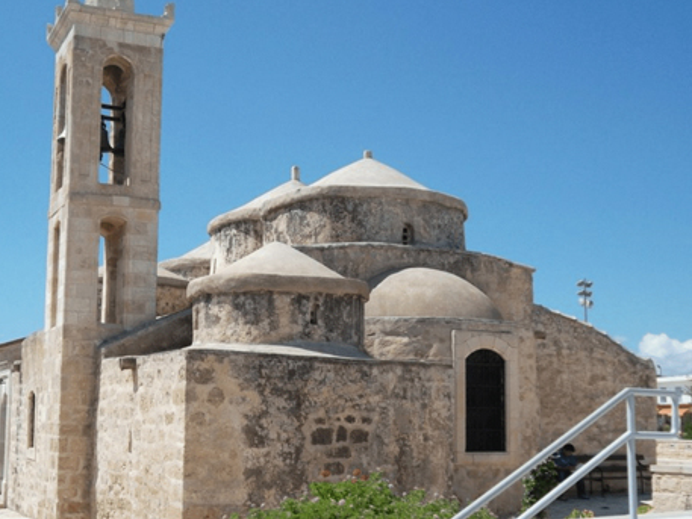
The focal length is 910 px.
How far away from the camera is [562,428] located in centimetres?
1546

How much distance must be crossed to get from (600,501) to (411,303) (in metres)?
4.68

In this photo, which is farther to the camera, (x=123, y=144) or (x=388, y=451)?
(x=123, y=144)

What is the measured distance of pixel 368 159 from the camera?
16.0m

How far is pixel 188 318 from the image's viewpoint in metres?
13.1

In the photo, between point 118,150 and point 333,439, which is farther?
point 118,150

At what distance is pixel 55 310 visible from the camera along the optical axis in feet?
44.4

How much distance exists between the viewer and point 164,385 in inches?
401

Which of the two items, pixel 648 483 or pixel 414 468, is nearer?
pixel 414 468

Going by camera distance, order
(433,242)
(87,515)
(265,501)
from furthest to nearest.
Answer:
1. (433,242)
2. (87,515)
3. (265,501)

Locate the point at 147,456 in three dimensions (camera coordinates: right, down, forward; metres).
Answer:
(-2.29, 2.27, 10.53)

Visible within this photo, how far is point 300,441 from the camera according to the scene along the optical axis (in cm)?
994

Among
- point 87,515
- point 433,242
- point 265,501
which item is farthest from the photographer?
point 433,242

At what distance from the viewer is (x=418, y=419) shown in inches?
426

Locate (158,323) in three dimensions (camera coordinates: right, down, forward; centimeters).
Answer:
(-263, 89, 1276)

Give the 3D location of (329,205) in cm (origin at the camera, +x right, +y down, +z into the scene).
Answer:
(-26, -86, 1445)

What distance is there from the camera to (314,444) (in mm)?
10020

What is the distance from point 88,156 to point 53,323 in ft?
8.29

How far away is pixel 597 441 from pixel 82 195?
30.4 feet

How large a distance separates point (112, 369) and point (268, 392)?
9.97 feet

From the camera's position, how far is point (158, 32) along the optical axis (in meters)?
13.8

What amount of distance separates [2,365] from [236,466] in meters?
11.1

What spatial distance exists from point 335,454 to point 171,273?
835cm
